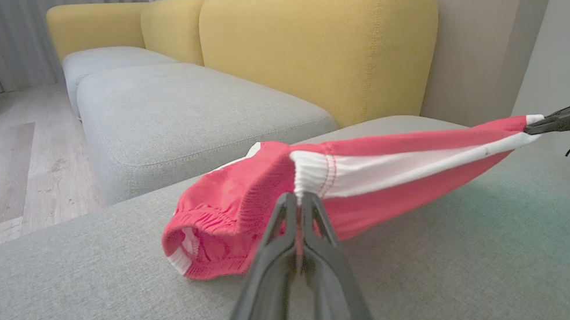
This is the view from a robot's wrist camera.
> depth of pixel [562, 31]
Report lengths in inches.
31.3 inches
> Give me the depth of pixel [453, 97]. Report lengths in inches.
33.8 inches
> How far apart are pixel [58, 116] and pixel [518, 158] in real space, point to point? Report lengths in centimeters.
234.6 centimeters
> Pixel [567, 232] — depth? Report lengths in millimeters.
278 millimeters
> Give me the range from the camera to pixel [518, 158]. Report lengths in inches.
16.9 inches
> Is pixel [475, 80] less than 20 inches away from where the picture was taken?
no
